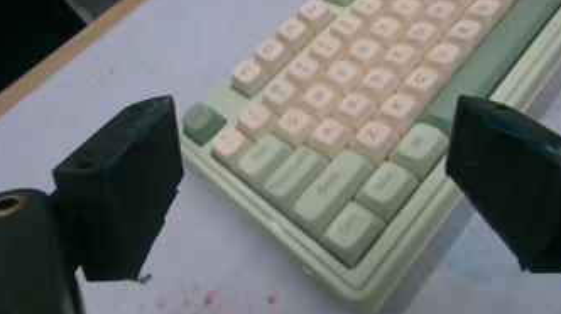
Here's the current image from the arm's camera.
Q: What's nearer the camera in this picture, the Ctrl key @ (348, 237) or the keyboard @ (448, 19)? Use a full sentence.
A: Of the Ctrl key @ (348, 237) and the keyboard @ (448, 19), the lower depth value goes to the Ctrl key.
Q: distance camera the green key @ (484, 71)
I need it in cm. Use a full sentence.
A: Along the camera's viewing axis, the green key @ (484, 71) is 16.8 centimeters out.
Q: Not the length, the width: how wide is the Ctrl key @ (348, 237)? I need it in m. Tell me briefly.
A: Edge to edge, the Ctrl key @ (348, 237) spans 0.017 meters.
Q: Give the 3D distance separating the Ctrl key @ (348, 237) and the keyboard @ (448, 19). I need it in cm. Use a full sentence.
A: The keyboard @ (448, 19) lies at a distance from the Ctrl key @ (348, 237) of about 13.0 centimeters.
